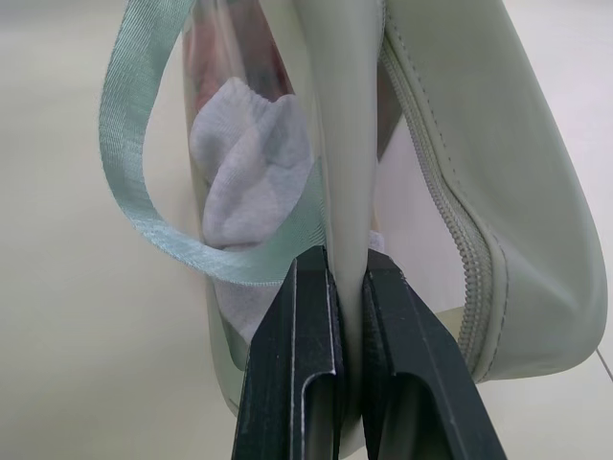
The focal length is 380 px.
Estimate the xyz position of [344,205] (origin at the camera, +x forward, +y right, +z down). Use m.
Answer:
(0.076, 0.009, -0.005)

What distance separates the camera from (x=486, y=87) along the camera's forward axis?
3.67 inches

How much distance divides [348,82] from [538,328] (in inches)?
2.73

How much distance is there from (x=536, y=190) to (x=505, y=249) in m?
0.018

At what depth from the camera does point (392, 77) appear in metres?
0.095

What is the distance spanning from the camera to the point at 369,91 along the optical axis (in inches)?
3.28

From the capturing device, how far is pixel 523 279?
8.3 centimetres

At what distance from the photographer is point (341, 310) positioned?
0.072 meters

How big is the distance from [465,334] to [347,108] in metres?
0.055

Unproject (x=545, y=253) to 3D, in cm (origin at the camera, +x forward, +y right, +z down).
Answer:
(8.9, 5.8, 0.6)

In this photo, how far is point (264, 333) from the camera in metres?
0.064

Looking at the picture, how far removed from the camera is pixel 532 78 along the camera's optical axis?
0.098 metres

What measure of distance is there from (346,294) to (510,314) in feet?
0.126

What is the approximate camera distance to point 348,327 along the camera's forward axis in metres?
0.071

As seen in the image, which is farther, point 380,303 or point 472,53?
point 472,53

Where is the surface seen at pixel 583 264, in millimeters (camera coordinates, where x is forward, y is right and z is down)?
(87, 66, 8)

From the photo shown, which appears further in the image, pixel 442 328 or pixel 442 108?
pixel 442 108

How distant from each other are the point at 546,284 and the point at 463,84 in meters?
0.052

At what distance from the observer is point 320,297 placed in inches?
2.65

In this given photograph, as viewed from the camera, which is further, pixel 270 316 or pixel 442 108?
pixel 442 108
